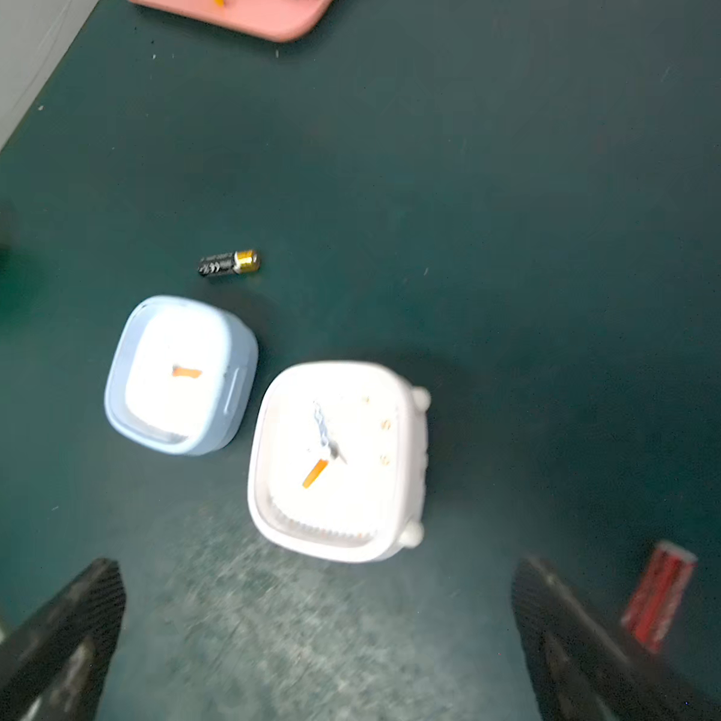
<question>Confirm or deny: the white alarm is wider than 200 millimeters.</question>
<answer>No</answer>
